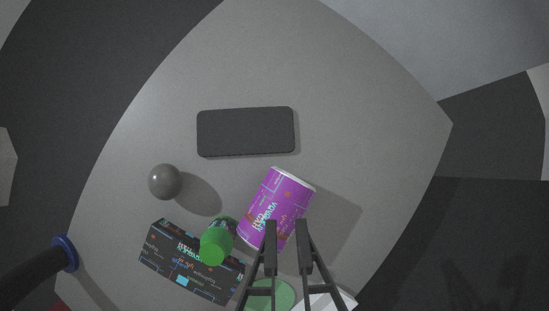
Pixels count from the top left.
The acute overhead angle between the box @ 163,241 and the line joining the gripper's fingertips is 29°.
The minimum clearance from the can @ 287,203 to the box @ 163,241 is 5.5 cm.
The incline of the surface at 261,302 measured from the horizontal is 0°.
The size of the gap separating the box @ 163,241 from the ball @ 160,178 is 3.8 cm.
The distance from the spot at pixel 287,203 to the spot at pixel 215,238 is 9.9 cm.
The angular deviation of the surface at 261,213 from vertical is 56°.
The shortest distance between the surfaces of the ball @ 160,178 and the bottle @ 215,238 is 6.5 cm.
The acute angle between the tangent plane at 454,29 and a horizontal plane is 90°.
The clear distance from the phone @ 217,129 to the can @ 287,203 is 2.5 cm.
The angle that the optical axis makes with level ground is 84°.
